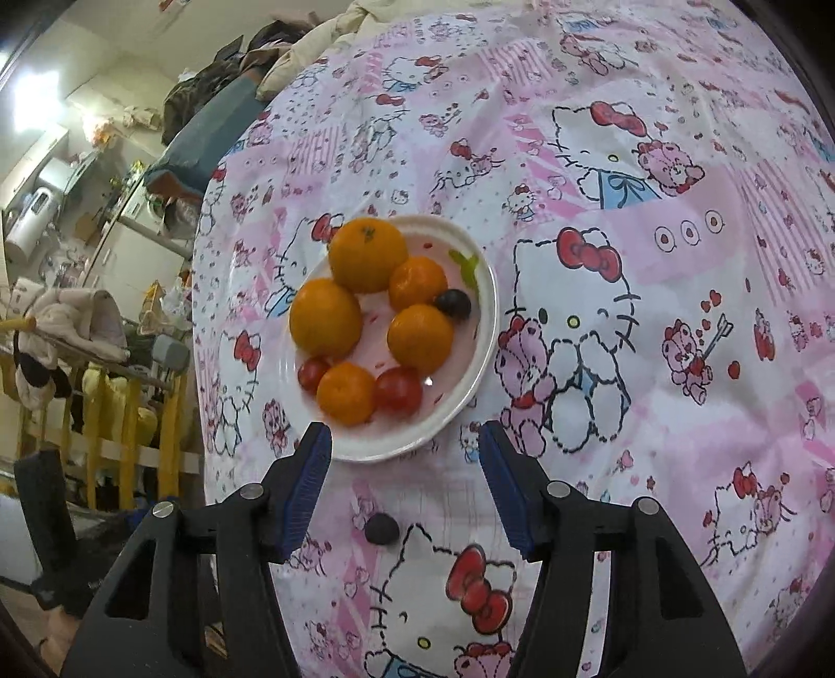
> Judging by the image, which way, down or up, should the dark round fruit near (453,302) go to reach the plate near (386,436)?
down
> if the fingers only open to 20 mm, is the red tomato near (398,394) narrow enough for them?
No.
